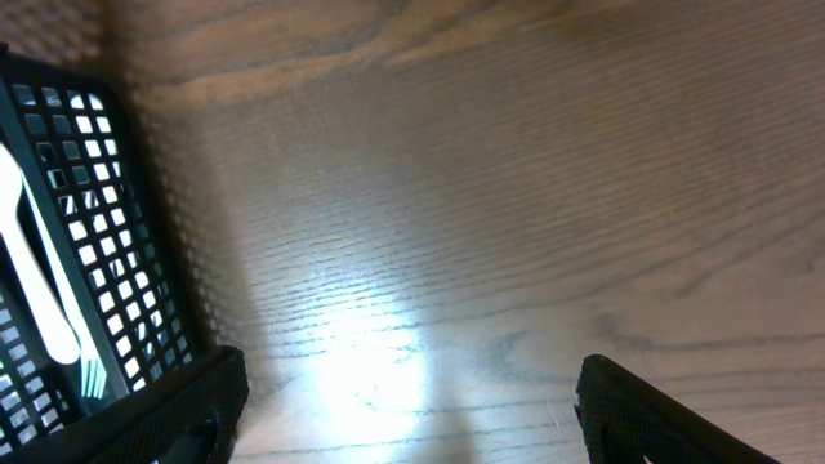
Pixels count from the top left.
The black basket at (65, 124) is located 21.0 centimetres from the end effector's fingertips.
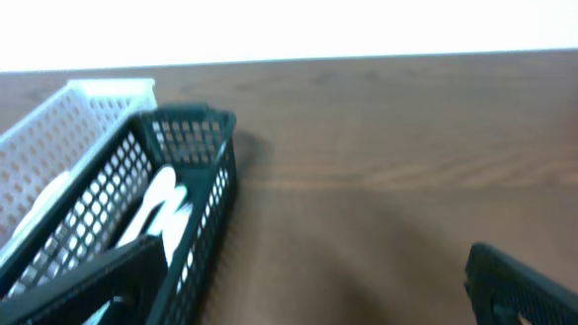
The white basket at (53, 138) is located 43.2 centimetres from the end effector's fingertips.
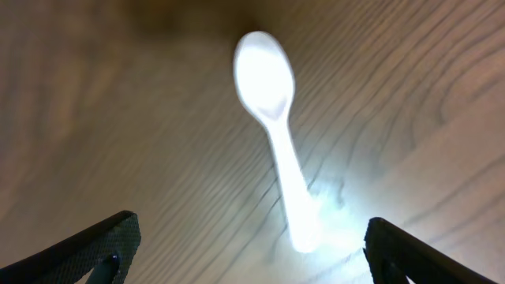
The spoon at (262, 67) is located 10.1 centimetres from the end effector's fingertips.
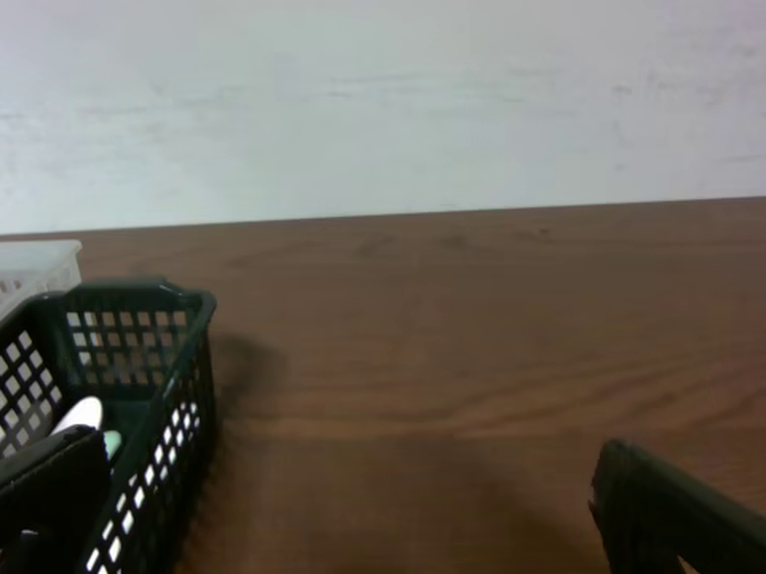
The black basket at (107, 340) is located 28.8 centimetres from the end effector's fingertips.
